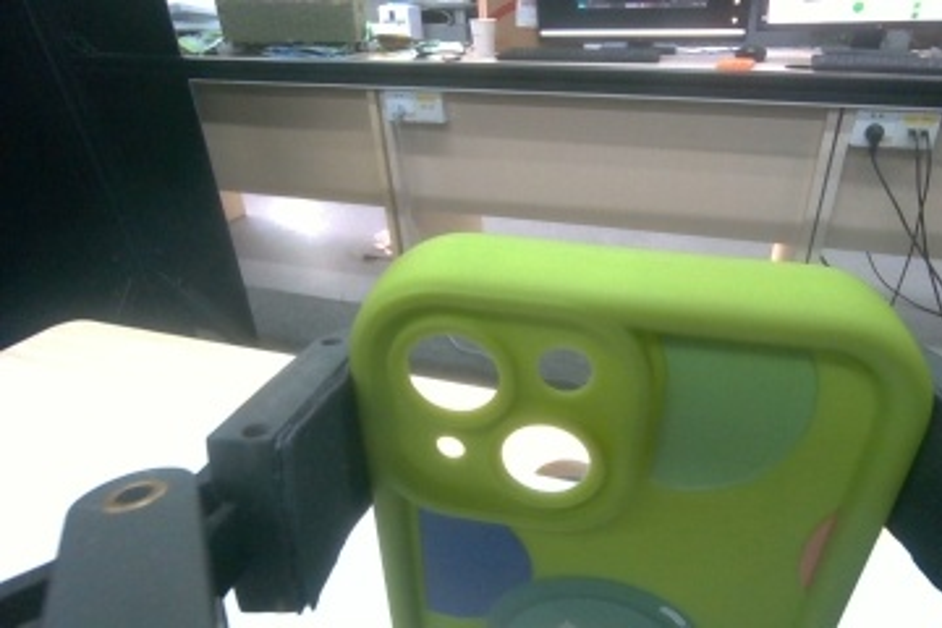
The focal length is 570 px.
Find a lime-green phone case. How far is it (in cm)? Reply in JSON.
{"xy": [658, 490], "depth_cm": 8.2}
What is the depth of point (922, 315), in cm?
175.0
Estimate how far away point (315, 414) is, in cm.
7.2
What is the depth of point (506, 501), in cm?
8.5
